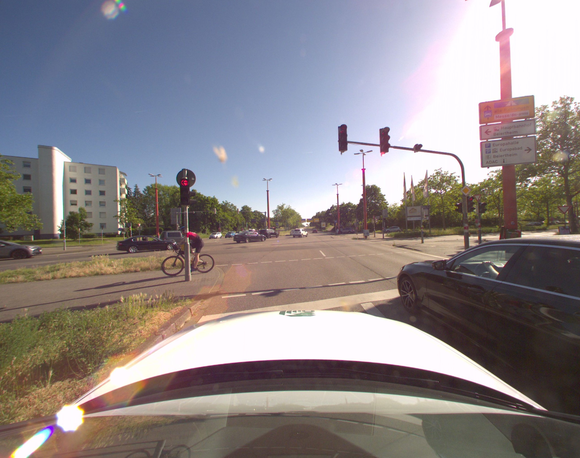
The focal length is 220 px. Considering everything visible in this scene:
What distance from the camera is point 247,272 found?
8.15 meters

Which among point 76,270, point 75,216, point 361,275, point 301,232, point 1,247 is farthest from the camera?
point 75,216

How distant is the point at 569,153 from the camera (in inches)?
794

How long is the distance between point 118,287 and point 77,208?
67.2 metres

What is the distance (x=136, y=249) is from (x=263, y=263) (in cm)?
1388

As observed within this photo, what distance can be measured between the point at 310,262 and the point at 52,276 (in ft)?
32.6

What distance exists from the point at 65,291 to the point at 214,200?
63.4m

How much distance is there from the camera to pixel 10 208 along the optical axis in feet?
118

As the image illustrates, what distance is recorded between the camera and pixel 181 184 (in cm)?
660

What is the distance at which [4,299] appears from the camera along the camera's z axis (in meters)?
5.50

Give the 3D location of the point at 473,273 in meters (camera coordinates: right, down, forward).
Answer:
(2.40, 0.60, 2.90)

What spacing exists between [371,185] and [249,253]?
2406 inches

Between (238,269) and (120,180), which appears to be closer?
(238,269)

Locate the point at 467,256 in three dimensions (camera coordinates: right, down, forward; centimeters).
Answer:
(228, 37, 286)

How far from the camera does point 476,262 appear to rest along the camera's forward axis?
293cm

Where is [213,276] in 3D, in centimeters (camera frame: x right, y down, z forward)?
(-277, 166, 743)

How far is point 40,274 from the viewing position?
8.09 m

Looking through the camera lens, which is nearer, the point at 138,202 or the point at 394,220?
the point at 394,220

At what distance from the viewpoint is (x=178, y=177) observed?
6.98 metres

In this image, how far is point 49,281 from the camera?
7.44 meters

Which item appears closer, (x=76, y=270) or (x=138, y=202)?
(x=76, y=270)

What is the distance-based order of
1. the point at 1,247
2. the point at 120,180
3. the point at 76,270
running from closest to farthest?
the point at 76,270, the point at 1,247, the point at 120,180

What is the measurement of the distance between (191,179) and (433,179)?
41.4 meters
